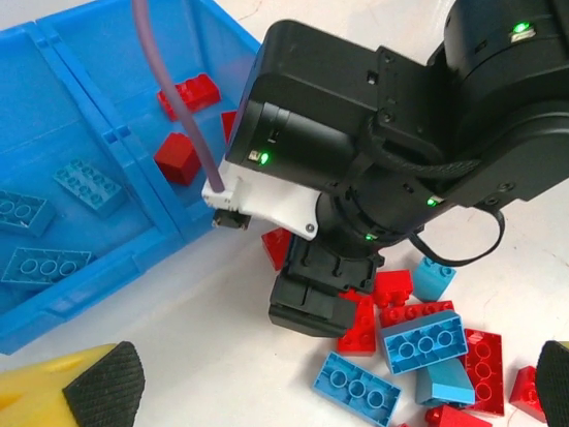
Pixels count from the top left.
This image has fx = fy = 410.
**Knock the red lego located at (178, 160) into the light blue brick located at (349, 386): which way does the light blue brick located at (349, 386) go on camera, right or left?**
right

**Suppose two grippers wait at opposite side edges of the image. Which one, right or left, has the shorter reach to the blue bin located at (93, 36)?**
left

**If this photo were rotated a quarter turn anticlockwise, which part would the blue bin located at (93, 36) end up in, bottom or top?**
bottom

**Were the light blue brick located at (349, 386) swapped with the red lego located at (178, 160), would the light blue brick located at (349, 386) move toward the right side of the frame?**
no

